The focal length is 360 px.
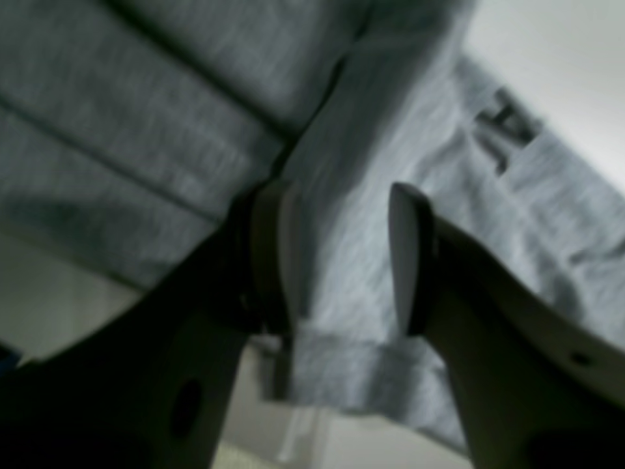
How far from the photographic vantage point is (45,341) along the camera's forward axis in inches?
7.24

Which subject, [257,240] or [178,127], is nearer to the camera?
[257,240]

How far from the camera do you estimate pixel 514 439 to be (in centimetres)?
5.8

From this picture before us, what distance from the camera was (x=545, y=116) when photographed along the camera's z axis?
19.4 cm

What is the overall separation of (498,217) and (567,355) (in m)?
0.165

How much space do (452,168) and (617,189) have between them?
0.118 metres

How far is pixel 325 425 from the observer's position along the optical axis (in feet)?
0.646

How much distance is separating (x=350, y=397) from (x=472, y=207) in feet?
0.415

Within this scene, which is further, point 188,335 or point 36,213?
point 36,213

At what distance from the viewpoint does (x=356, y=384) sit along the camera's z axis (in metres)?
0.197

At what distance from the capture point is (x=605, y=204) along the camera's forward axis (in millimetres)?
208

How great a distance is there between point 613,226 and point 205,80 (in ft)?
0.841

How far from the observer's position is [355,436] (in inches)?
7.88

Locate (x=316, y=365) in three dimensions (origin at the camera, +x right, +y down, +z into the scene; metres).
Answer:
(0.003, 0.071, 0.192)

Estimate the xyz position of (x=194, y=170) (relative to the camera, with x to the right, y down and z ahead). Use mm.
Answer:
(-58, -32, 183)

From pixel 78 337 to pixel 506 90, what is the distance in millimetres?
257

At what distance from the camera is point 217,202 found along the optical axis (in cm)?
18.6

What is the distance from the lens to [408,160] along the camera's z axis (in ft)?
0.600

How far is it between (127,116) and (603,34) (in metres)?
0.264

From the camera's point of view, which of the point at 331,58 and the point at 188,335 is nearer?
the point at 188,335

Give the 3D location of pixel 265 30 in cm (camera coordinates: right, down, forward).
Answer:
(-2.2, -9.9, 17.6)
